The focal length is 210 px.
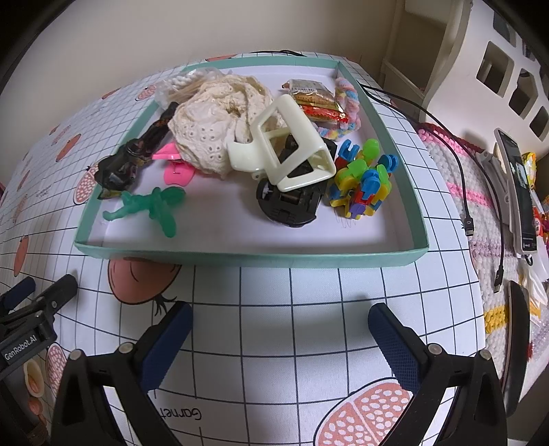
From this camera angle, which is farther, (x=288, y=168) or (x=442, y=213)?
(x=442, y=213)

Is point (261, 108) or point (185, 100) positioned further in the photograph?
point (185, 100)

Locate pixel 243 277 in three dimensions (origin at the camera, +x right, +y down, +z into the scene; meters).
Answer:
(-0.020, 0.021, 0.121)

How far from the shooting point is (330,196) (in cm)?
12.6

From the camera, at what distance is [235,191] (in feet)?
0.47

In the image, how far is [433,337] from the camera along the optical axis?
10.1cm

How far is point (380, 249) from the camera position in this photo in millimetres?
125

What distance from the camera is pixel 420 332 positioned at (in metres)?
0.10

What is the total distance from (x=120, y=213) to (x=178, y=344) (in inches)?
3.69

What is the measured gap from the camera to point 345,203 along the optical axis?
12.7 cm

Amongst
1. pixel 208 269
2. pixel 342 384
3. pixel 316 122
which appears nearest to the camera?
pixel 342 384

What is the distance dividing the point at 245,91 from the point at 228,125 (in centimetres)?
3.5

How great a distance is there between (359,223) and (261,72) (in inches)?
10.35

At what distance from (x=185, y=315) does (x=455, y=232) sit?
8.20 inches

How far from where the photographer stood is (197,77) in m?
0.14

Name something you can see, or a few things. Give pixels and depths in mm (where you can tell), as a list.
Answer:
- pastel braided ring [350,106]
- stand [498,179]
- cream lace cloth [216,117]
- shallow teal box [254,256]: 94 mm
- knitted mat [480,206]

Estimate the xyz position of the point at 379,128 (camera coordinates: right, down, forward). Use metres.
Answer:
(0.085, -0.095, 0.144)

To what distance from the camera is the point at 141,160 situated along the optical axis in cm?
13.3
